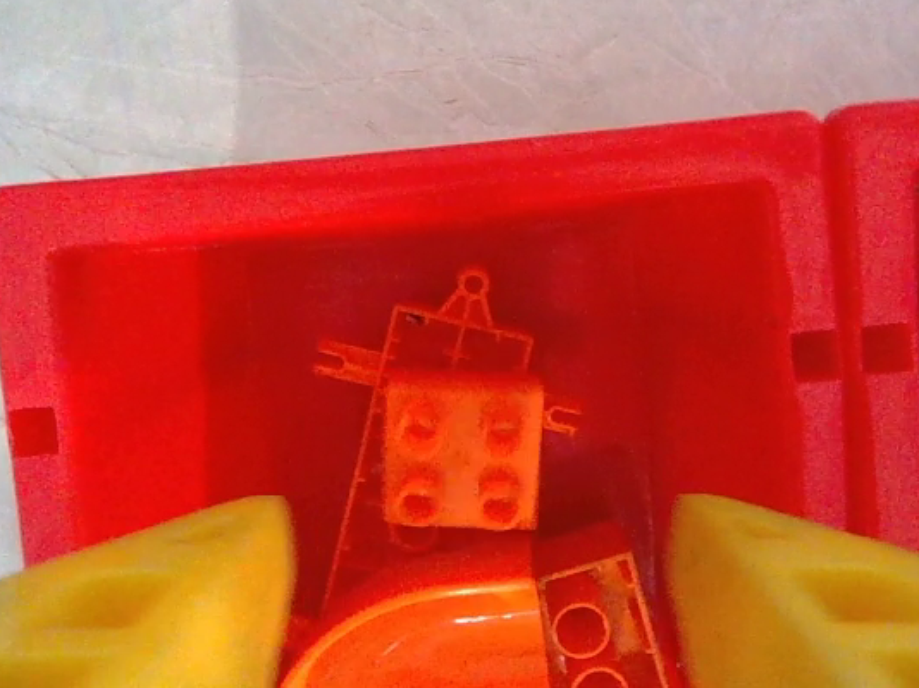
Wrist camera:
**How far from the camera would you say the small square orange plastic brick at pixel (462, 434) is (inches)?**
5.4 inches

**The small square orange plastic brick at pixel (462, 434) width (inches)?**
1.2 inches

